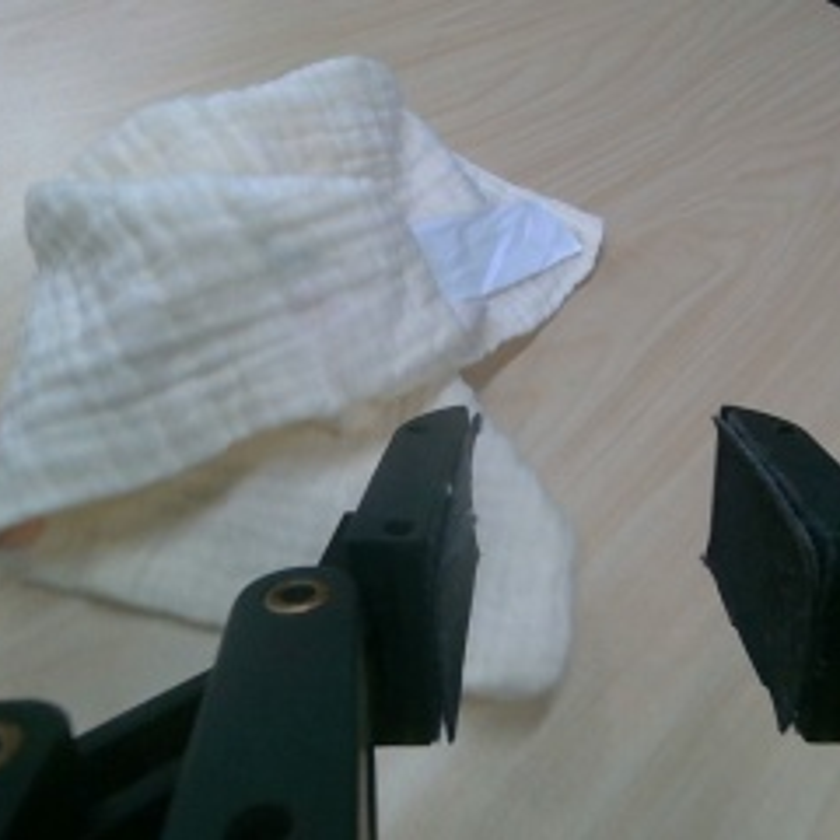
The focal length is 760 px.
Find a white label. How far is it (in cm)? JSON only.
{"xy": [491, 250], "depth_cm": 26.1}
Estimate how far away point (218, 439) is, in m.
0.18
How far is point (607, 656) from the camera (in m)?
0.20
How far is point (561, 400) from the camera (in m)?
0.24
